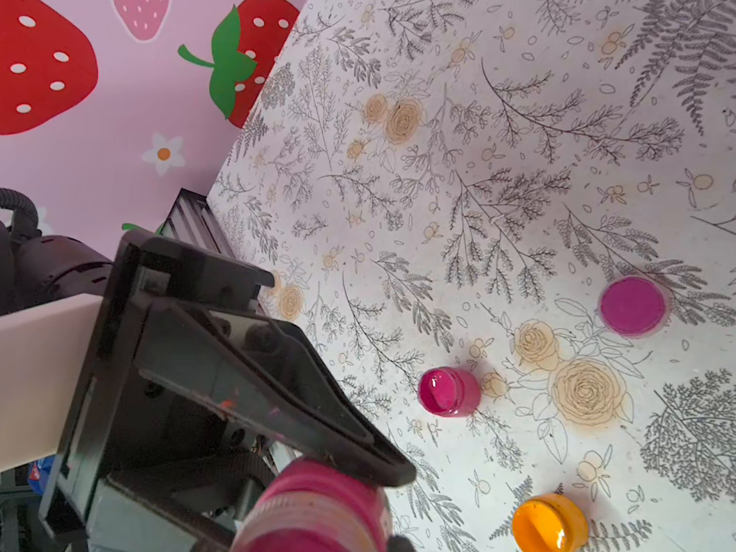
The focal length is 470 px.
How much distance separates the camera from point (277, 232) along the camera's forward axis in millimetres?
529

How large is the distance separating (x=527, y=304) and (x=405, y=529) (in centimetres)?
18.2

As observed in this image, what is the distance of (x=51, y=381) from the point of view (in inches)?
4.63

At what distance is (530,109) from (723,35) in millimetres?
104

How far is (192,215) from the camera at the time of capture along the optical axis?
66.4 centimetres

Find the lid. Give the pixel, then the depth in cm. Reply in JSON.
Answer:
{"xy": [633, 307], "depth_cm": 29.1}

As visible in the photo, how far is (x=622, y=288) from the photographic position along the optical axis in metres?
0.296

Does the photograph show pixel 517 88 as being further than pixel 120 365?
Yes

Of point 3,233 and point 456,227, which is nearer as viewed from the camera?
point 3,233

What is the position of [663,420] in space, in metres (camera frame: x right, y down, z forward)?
(0.158, 0.075, 0.279)

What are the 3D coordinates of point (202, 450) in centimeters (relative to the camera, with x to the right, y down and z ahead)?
(-5.8, 5.6, 15.2)

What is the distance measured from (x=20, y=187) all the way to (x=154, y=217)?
18.4 centimetres

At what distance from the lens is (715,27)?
307mm

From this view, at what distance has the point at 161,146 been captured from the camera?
0.639 metres

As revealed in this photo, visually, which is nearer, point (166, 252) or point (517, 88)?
point (166, 252)

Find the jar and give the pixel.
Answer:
(325,493)

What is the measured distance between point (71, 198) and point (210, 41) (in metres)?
0.278

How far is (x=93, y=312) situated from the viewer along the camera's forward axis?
0.128 meters

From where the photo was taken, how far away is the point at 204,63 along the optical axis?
2.001 ft
